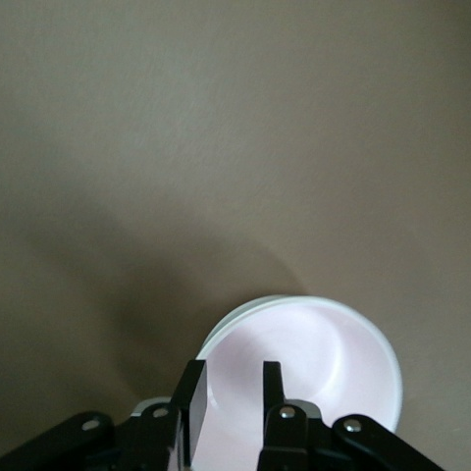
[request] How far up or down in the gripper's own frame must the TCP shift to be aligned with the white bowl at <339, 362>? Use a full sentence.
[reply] The up/down offset of the white bowl at <339, 362> from the tool axis, in gripper coordinates, is 2.2 cm down.
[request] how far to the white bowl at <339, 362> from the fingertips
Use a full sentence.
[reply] From the fingertips, the distance to the white bowl at <339, 362> comes to 9.9 cm.
